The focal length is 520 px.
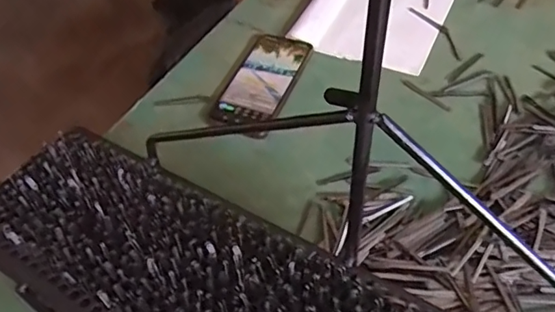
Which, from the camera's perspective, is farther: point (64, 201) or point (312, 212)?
point (312, 212)

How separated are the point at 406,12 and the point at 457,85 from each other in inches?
5.79

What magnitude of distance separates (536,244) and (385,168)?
0.16m

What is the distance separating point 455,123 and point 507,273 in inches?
7.35

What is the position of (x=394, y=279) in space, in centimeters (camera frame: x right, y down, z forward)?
(10.1, 10.7, 44.8)

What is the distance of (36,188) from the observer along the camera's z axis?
44.2 cm

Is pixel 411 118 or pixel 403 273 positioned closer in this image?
pixel 403 273

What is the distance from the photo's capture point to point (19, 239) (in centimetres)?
41.9

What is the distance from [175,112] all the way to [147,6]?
39.65 inches

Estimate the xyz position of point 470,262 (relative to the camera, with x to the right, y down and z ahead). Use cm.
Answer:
(16.9, 9.4, 45.1)

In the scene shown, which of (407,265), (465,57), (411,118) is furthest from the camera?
(465,57)

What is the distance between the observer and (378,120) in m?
0.28

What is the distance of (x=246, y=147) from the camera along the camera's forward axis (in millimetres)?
549

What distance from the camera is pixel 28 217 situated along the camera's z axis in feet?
1.39

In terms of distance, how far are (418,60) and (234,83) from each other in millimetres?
229

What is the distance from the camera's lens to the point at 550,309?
425 mm

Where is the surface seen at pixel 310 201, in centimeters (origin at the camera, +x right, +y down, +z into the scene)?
(3.3, 4.6, 51.5)

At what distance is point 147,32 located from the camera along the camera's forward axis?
5.059ft

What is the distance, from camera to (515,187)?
501 mm

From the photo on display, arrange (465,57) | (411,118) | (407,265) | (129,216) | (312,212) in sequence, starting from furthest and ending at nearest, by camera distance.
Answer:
(465,57) → (411,118) → (312,212) → (407,265) → (129,216)

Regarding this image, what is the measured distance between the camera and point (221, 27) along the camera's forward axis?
0.70 meters

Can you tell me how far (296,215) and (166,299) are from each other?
169 mm
